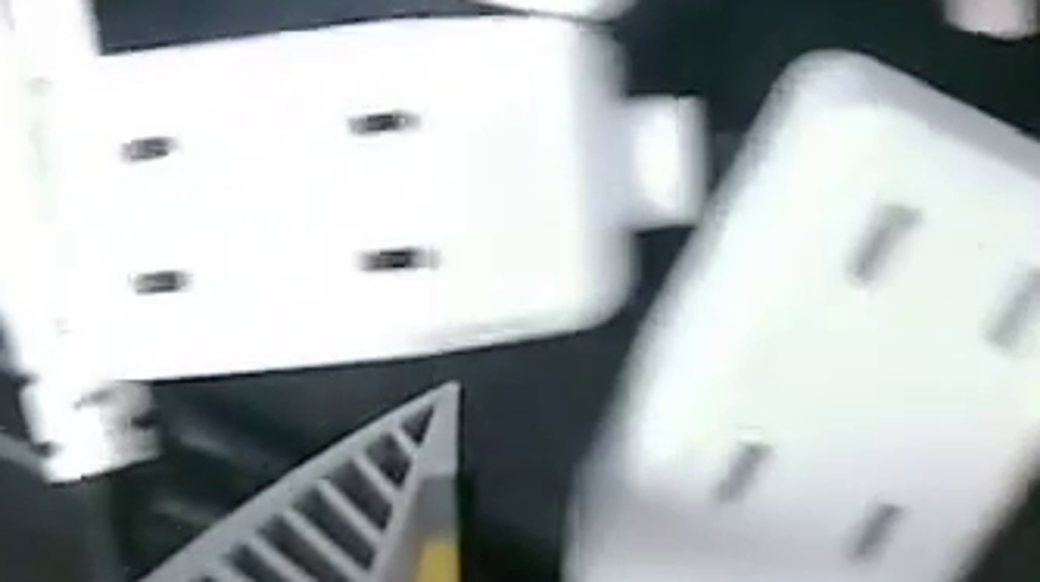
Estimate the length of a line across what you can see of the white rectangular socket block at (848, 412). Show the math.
Actual span ~ 3.2 cm
Edge pixels: (656, 305), (1015, 505)
Span in pixels = sqrt((1015 - 656)**2 + (505 - 305)**2) = 411 px
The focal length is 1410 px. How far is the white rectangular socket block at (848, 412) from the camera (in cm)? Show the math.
Distance from the camera = focal length * actual span / span in pixels = 1410 * 3.2 / 411 = 11.0 cm
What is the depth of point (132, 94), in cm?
12.8
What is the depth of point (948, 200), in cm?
10.5
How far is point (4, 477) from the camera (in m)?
0.156
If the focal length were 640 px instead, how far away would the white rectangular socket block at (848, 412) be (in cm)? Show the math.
Distance from the camera = focal length * actual span / span in pixels = 640 * 3.2 / 411 = 5.0 cm
